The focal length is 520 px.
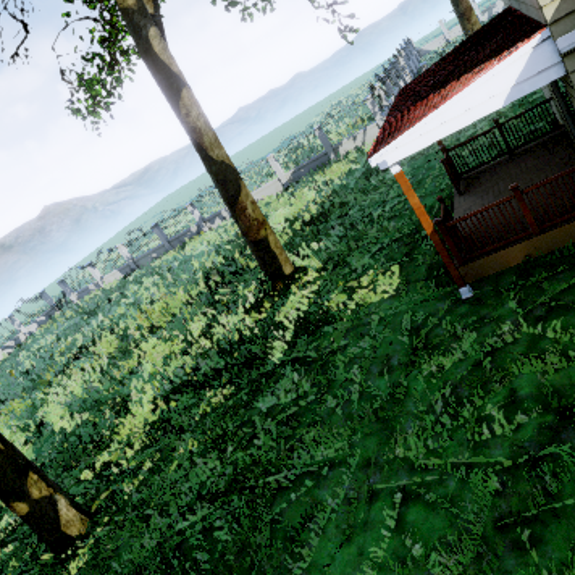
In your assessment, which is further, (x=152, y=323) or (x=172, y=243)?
(x=172, y=243)

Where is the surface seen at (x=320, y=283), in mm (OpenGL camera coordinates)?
(943, 150, -14195)

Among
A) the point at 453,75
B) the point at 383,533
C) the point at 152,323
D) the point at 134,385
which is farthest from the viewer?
the point at 152,323

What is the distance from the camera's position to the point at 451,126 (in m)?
7.87

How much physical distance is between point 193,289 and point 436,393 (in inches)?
612

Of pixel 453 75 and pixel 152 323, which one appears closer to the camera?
pixel 453 75

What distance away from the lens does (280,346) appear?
1201 cm

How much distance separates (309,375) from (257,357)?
206 cm

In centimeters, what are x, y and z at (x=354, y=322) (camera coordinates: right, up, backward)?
(147, -72, -1114)

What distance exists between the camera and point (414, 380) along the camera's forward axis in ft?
27.3

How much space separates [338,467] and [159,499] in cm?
404

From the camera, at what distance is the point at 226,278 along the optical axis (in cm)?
1979

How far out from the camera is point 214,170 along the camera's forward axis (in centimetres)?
1435

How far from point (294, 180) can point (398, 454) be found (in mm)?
23804

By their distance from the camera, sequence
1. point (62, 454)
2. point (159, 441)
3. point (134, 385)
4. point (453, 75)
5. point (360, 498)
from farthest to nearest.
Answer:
point (134, 385) → point (62, 454) → point (159, 441) → point (453, 75) → point (360, 498)

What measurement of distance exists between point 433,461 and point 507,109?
15.1 m

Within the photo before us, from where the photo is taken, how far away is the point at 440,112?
7.78 metres

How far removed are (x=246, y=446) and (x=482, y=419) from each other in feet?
14.9

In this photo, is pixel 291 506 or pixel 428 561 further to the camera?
pixel 291 506

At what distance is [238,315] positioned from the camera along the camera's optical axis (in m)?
15.7

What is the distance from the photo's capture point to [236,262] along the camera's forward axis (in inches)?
793

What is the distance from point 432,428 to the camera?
720 cm

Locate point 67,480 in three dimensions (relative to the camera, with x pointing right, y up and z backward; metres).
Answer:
(-5.24, -4.58, -13.15)
